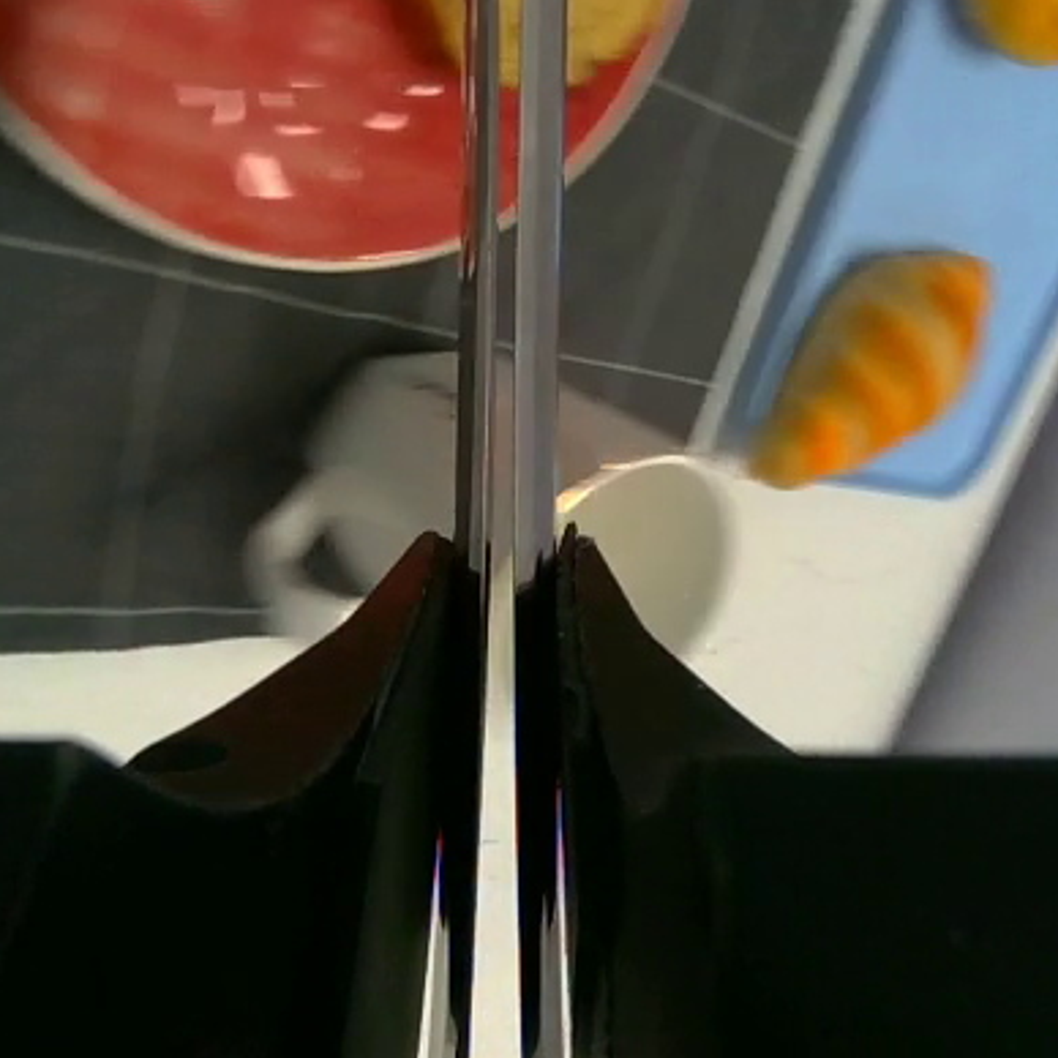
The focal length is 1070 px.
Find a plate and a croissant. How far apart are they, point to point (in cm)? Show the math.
Plate: at (200, 55), depth ≈ 25.1 cm
Croissant: at (890, 344), depth ≈ 42.7 cm
Difference across the image ≈ 22.4 cm
Depth difference = 42.7 - 25.1 = 17.6 cm
Distance = sqrt(difference across the image^2 + depth difference^2) = sqrt(22.4^2 + 17.6^2) = 28.5 cm
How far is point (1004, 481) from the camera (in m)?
0.64
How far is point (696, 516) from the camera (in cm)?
27.9
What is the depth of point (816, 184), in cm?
42.3
